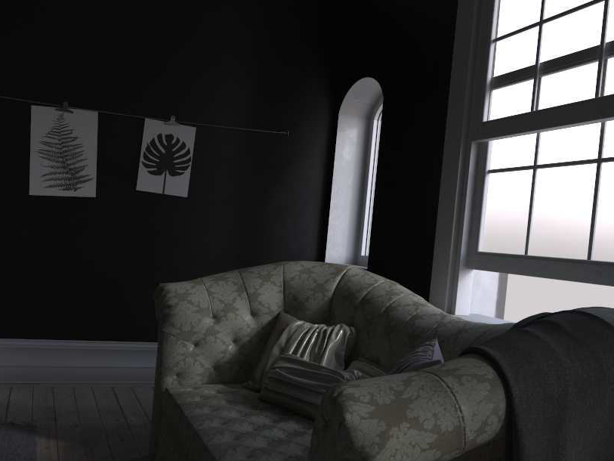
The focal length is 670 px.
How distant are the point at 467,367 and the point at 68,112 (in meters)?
4.43

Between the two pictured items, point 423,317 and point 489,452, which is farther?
point 423,317

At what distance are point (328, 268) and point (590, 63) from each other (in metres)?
1.74

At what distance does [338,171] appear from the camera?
588 centimetres

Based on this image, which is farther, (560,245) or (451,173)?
(451,173)

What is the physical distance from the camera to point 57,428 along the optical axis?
4.03m

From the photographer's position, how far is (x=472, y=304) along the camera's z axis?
396 centimetres

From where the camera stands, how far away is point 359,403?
54.7 inches

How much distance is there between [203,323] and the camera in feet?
12.0

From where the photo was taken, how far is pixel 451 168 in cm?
389

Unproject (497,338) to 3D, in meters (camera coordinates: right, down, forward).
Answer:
(0.47, 0.27, 1.63)

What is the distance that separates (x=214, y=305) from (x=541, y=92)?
2.05 metres

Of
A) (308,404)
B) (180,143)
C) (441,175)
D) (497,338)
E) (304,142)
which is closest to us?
(497,338)

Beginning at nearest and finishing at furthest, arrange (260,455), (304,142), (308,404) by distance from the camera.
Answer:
(260,455) → (308,404) → (304,142)

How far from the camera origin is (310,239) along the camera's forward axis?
590cm

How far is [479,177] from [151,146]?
108 inches

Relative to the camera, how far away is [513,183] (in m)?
3.52

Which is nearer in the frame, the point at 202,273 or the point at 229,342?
the point at 229,342

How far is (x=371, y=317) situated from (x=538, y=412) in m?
2.03

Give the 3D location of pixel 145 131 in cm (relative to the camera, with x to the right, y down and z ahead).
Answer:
(-127, -77, 536)

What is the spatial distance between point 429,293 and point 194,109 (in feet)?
8.28

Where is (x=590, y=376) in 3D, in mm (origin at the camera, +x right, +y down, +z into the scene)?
(656, 338, 1512)

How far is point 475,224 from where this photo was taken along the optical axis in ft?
12.3
